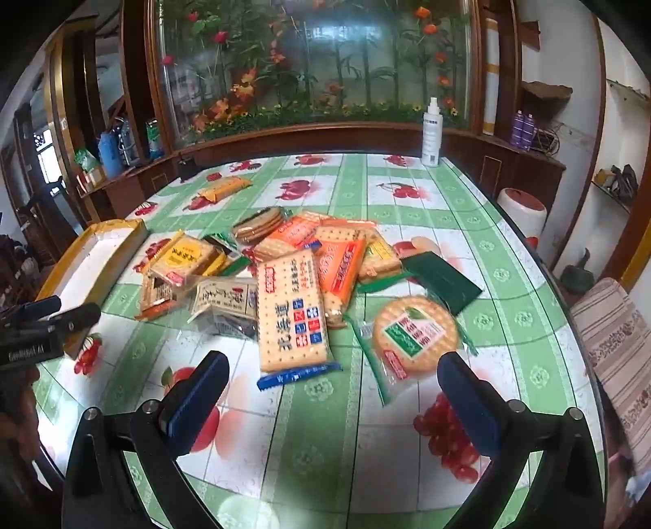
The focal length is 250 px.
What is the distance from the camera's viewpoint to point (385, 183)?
446mm

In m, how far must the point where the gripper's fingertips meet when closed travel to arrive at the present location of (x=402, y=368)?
0.072

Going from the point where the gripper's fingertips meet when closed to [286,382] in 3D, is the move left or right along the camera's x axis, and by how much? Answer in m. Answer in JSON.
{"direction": "left", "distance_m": 0.036}

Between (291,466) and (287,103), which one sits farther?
(287,103)

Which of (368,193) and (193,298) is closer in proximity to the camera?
(193,298)

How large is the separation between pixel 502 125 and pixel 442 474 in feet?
5.274

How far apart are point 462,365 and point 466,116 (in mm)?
1462

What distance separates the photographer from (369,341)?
0.197 metres

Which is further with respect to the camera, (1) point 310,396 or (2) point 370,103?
(2) point 370,103

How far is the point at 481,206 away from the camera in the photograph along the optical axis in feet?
1.161

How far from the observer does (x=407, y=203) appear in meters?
0.387

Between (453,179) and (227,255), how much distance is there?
1.507 ft

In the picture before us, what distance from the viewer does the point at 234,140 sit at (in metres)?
1.129

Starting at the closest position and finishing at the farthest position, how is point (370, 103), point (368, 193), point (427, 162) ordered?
point (368, 193) < point (427, 162) < point (370, 103)

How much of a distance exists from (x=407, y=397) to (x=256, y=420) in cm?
11.6

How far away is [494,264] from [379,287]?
0.160 metres

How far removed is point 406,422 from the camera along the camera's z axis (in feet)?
0.509

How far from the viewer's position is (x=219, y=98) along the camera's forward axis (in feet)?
3.297

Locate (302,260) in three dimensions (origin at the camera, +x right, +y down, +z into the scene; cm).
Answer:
(-2.5, -1.7, 21.9)

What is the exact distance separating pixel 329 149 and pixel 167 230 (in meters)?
1.031

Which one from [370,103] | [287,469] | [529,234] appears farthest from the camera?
[370,103]

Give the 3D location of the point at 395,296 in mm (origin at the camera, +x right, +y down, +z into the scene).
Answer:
(63, 16, 243)

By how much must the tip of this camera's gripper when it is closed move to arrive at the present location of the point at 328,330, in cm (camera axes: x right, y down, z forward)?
(-0.4, 0.8, 9.0)

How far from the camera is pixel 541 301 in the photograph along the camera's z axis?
0.204 metres

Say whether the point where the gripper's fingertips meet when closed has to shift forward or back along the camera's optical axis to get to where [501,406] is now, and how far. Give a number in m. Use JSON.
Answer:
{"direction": "back", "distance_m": 0.070}

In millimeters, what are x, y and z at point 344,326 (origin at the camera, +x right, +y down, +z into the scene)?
(11, 41, 219)

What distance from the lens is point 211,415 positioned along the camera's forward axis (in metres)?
0.162
